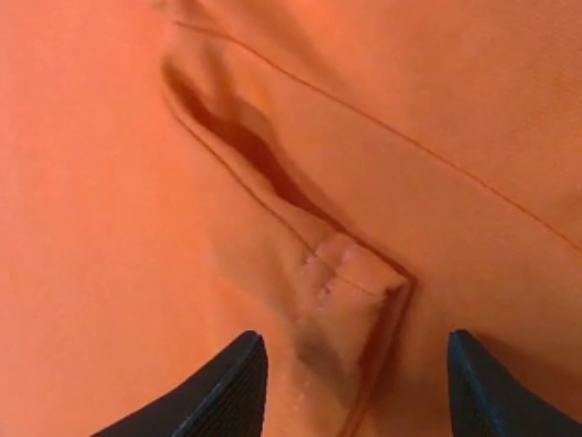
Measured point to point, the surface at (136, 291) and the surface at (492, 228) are 10.2 cm apart.
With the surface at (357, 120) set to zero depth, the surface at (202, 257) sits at 3.7 cm.
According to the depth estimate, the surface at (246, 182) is 15.5 cm from the camera.
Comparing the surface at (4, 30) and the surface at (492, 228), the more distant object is the surface at (4, 30).
